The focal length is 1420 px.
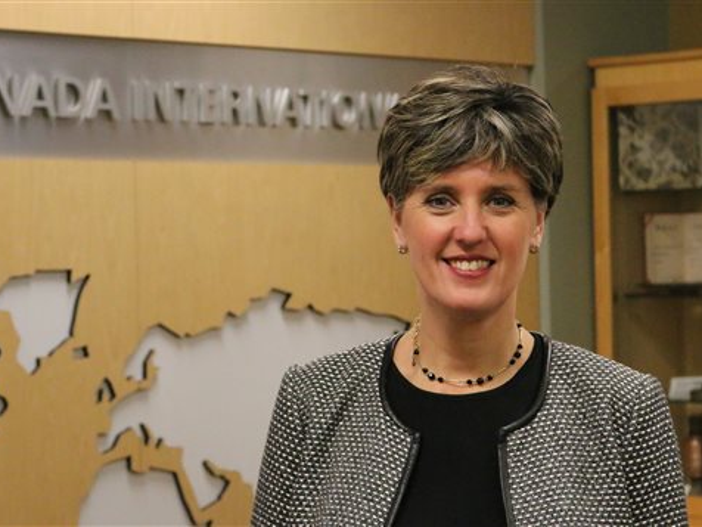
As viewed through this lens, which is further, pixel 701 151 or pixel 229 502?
pixel 701 151

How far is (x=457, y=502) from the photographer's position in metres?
1.66

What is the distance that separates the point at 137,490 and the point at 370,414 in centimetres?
208

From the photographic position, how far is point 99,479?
11.9 ft

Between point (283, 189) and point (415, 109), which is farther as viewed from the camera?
point (283, 189)

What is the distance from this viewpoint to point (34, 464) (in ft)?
11.5

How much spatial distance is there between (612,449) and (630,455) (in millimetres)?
21

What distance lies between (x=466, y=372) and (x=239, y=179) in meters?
2.27

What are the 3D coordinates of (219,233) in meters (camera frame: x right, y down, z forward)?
(-0.36, -0.08, 3.88)

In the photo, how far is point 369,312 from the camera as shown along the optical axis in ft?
13.9

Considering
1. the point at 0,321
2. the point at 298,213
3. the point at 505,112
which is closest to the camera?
the point at 505,112

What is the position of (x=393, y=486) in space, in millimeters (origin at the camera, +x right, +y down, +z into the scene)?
(50, 263, 1675)

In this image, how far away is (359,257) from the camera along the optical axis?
420 centimetres

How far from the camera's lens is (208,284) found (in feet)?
12.6

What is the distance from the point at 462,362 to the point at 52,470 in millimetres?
2056

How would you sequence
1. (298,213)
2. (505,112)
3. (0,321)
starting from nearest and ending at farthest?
(505,112)
(0,321)
(298,213)

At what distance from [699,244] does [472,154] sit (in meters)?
3.13

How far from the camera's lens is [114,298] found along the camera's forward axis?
12.0ft

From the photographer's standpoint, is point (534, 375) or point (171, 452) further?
point (171, 452)

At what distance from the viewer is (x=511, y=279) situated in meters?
1.65

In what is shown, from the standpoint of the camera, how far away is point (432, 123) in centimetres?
166

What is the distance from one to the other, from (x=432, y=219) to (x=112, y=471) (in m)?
2.20

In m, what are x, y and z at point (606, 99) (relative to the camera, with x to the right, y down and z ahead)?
(0.84, -0.54, 4.65)
